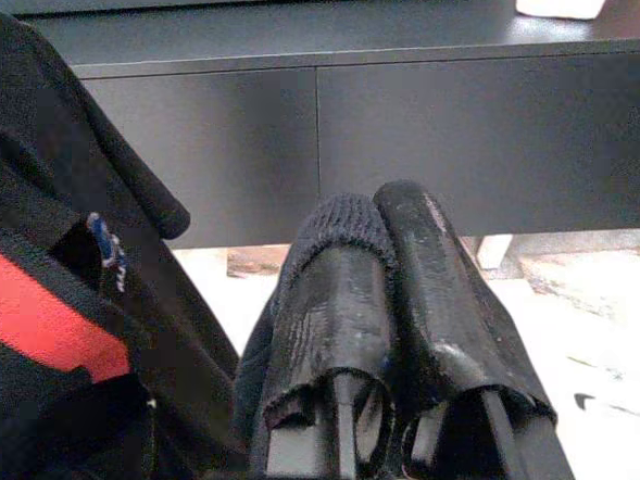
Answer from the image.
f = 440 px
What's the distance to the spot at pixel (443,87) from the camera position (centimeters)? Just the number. 53.8
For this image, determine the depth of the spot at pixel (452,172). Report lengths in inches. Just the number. 25.1
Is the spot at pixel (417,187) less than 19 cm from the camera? Yes.
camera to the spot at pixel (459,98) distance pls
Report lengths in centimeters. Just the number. 55.1
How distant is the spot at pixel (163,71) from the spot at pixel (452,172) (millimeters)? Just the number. 406
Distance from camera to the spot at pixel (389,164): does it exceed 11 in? Yes.
